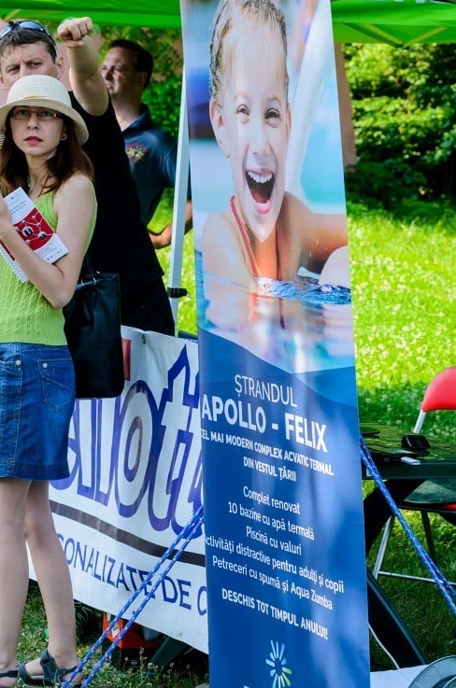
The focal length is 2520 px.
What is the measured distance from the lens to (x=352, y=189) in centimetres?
4038

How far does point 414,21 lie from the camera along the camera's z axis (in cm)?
1552

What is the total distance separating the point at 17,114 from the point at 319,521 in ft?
9.26

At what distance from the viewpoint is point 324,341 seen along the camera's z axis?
6.04 meters

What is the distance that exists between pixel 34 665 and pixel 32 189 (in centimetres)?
168

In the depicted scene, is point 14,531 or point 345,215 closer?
point 345,215

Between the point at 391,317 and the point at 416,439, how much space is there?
1526 cm

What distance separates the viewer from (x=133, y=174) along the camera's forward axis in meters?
12.6

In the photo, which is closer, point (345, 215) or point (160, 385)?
point (345, 215)

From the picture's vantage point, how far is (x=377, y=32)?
56.3 ft

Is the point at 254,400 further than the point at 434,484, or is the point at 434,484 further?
the point at 434,484

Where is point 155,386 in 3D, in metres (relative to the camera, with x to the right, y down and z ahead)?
(-0.26, 0.15, 9.21)

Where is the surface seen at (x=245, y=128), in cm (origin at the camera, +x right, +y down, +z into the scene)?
(4, -55, 641)

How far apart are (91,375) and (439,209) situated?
3047 centimetres

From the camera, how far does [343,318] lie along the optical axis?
5.93m

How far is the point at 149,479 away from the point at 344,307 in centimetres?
334

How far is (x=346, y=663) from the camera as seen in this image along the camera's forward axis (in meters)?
6.01

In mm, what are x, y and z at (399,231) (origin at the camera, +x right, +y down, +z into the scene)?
(2364, -1559, 34789)

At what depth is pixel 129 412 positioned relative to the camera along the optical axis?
9.50m

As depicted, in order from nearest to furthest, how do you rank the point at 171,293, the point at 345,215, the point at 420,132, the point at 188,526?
the point at 345,215 → the point at 188,526 → the point at 171,293 → the point at 420,132

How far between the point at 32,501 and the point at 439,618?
2303 millimetres

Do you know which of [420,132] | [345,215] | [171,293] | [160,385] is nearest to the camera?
[345,215]

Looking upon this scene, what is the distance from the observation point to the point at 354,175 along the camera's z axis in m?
40.9
